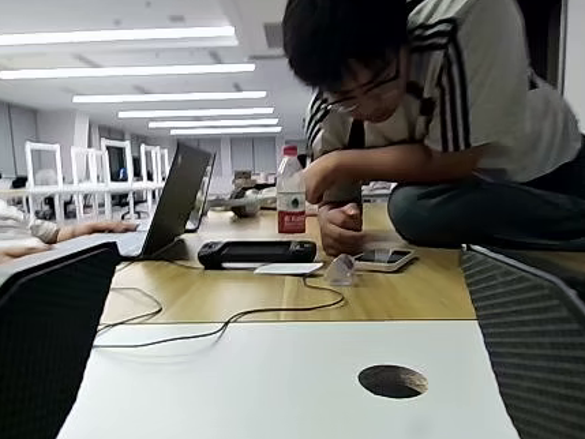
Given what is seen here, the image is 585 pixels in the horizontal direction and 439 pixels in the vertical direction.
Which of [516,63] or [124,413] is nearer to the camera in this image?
[124,413]

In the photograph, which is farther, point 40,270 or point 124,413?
point 124,413

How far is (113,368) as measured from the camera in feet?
1.10

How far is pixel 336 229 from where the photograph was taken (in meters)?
0.75

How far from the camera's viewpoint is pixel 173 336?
397 millimetres

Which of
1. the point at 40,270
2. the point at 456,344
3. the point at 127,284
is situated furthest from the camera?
the point at 127,284

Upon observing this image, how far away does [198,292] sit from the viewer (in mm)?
542

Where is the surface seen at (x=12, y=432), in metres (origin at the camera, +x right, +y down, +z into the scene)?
(-0.042, 0.032, 0.061)

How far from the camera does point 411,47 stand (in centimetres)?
74.7

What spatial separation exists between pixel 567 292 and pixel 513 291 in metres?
0.01

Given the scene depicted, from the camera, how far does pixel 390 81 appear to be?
0.69m

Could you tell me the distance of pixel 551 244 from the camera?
0.76 meters

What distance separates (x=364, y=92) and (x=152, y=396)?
1.847 ft

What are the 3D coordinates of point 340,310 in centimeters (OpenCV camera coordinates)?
(5.4, 10.2, 45.9)

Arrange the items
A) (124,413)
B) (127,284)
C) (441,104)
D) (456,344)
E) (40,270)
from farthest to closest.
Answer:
(441,104)
(127,284)
(456,344)
(124,413)
(40,270)

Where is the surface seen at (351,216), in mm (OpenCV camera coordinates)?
(107, -6, 750)

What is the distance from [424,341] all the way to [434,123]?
1.724 feet

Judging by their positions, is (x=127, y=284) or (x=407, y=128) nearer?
(x=127, y=284)

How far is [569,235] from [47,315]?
0.89 m

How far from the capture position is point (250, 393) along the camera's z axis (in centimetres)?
29.2

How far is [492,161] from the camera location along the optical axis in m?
0.82

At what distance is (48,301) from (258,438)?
0.21 metres

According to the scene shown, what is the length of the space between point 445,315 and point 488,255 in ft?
1.26
